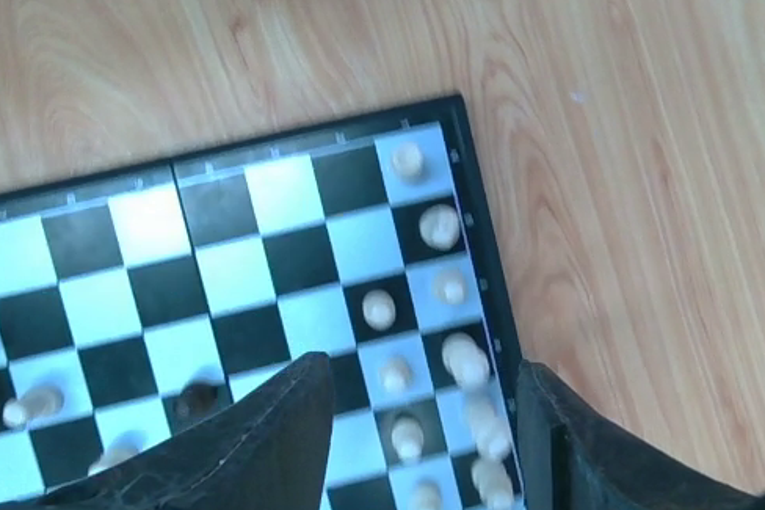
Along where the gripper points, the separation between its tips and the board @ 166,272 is 5.0 in.
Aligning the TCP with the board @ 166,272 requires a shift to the left.
